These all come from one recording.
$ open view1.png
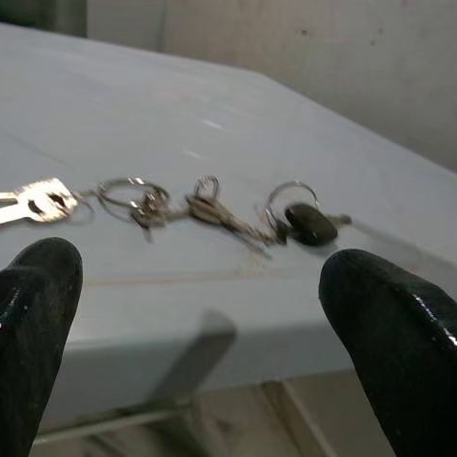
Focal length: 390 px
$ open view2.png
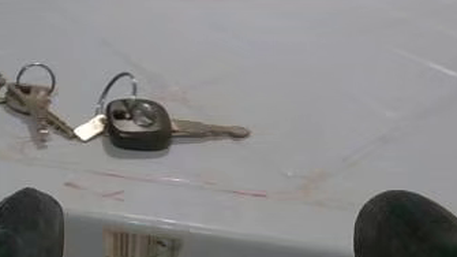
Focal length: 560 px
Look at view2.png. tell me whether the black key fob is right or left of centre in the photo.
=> left
